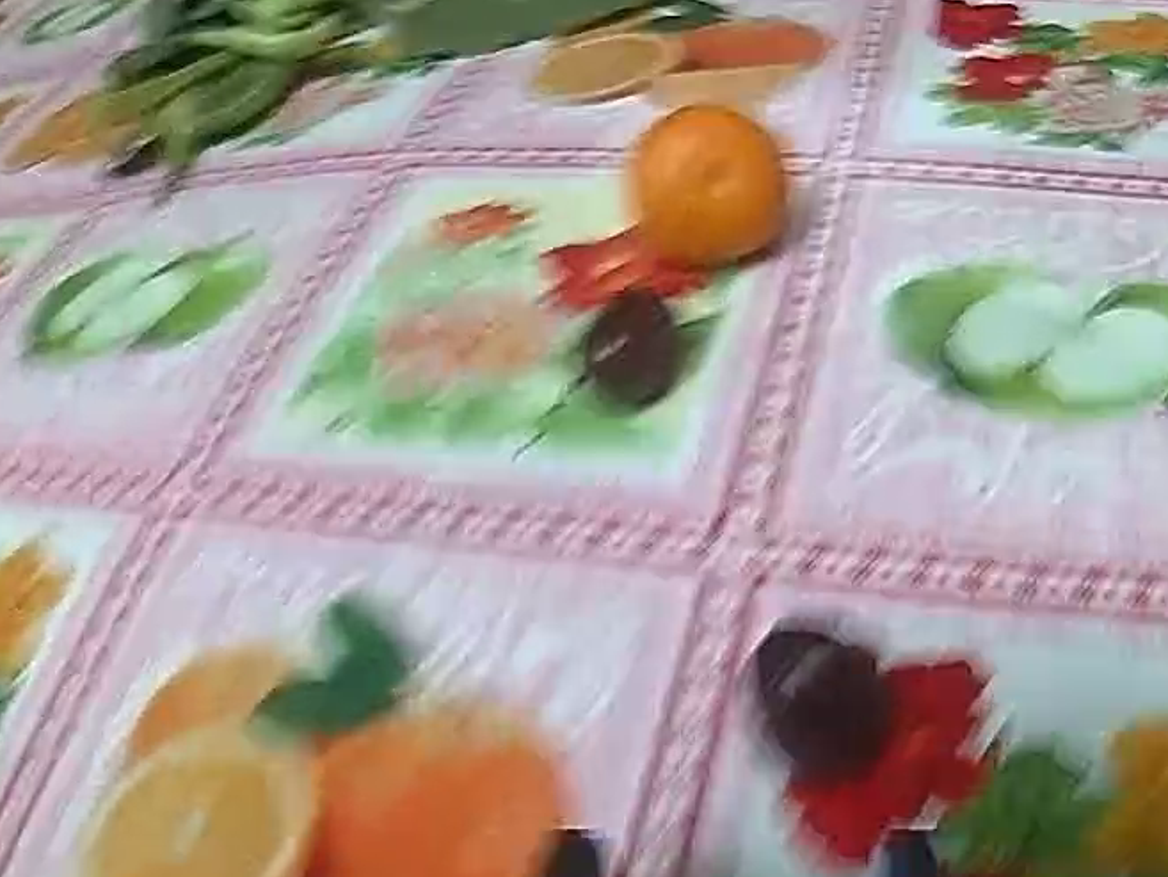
The real width of the orange at 703,168 is roughly 3.3 cm.
The actual distance between the orange at 703,168 and the dark fruit at 822,689 is close to 11.6 cm.
To grasp the dark fruit at 822,689, the gripper must open about 2.0 cm.
The dark fruit at 822,689 sits 15.9 cm from the camera.
The orange at 703,168 has a depth from the camera of 21.4 cm.
